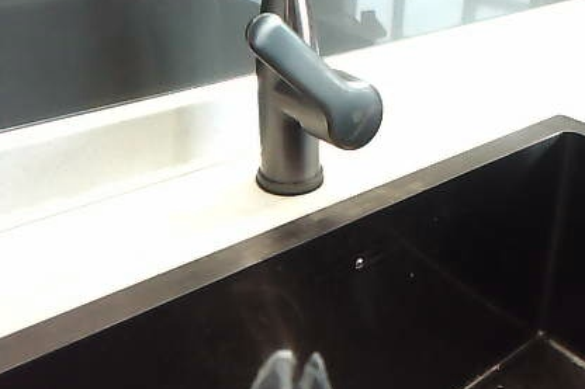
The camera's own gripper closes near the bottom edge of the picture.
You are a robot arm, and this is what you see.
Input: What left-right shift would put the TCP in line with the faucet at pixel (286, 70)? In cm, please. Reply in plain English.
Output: 3.1 centimetres left, approximately.
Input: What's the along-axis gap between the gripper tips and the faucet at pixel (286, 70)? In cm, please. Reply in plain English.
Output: Close to 23.4 centimetres.
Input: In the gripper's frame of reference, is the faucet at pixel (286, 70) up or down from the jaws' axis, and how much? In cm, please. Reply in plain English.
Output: Move 5.3 centimetres down.
